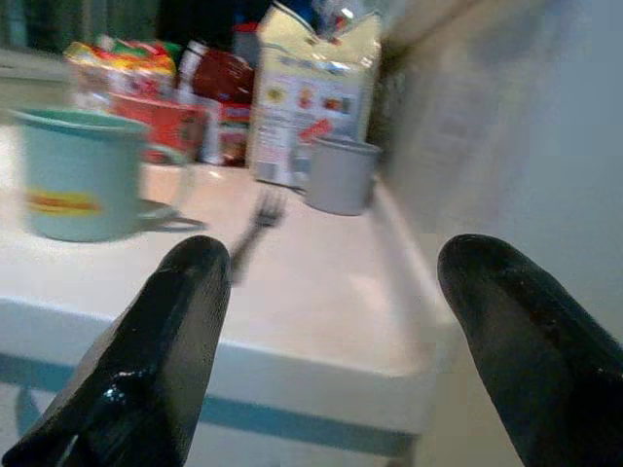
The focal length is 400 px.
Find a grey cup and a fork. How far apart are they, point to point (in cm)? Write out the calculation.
Grey cup: pixel (338, 174), depth ≈ 45.2 cm
Fork: pixel (254, 222), depth ≈ 38.2 cm
Gap across the image ≈ 10.2 cm
Depth gap = 45.2 - 38.2 = 7.0 cm
Total distance = √(gap across the image² + depth gap²) = √(10.2² + 7.0²) = 12.4 cm
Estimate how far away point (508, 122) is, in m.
0.189
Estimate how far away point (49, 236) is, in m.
0.269
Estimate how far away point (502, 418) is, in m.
0.079
